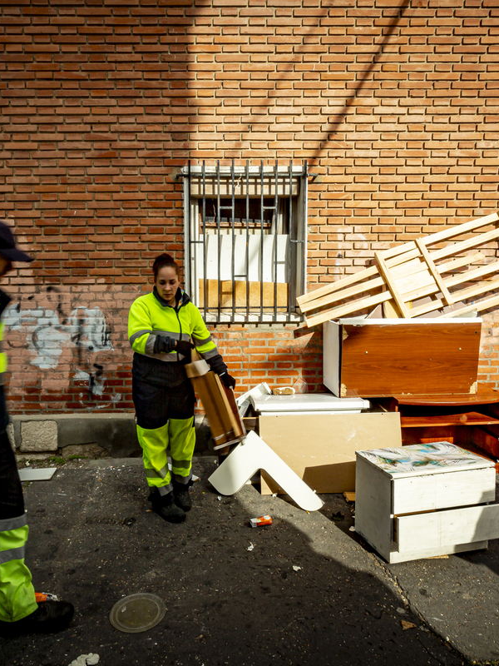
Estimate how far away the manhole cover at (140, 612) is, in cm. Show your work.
Endpoints: (110, 612), (165, 612)
True span ≈ 30.5 cm
Span in pixels = 165 - 110 = 55 px
Focal length ≈ 440 px
Distance from the camera = focal length * true span / span in pixels = 440 * 30.5 / 55 = 244.0 cm
